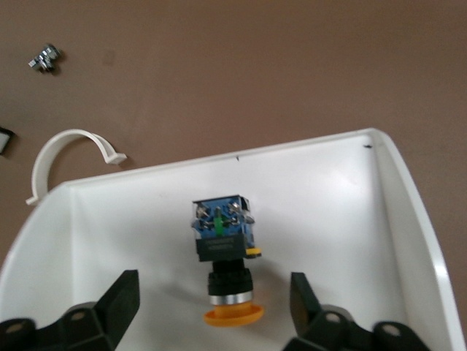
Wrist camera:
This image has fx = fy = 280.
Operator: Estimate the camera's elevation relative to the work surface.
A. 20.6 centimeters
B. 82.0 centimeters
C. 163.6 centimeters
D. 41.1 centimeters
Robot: D. 41.1 centimeters
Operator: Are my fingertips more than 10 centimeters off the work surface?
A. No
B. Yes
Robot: B. Yes
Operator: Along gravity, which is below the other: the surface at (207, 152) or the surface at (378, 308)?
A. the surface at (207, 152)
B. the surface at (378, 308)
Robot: A. the surface at (207, 152)
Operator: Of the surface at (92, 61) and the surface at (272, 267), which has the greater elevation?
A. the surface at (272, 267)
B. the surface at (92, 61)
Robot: A. the surface at (272, 267)
